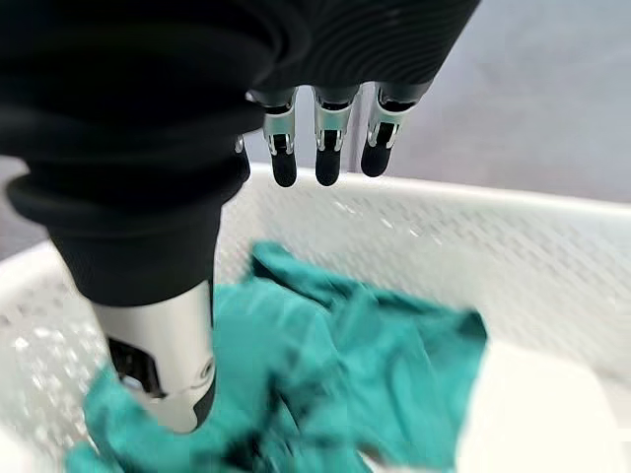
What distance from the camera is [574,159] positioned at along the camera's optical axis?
341 millimetres

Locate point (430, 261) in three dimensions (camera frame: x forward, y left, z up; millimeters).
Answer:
(261, -109, -8)

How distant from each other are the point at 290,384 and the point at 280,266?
122 millimetres

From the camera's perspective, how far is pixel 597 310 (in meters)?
0.217

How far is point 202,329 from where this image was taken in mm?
73

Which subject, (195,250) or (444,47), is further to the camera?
(444,47)

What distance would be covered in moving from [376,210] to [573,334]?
17.2 centimetres

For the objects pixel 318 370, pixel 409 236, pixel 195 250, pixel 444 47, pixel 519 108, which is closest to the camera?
pixel 195 250

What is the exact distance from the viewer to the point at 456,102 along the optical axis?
0.398m

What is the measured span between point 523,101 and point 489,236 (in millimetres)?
231

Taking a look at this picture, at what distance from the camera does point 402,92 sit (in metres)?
0.103

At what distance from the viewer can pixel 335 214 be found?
0.277 m

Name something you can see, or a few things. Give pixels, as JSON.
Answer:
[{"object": "teal cloth", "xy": [345, 365]}, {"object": "white cloth", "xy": [522, 414]}]

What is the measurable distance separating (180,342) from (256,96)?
90 mm

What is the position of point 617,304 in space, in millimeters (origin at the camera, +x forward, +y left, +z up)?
(210, -217, -36)

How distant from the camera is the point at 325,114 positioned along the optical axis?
14.4 centimetres

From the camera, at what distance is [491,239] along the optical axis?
0.233 metres
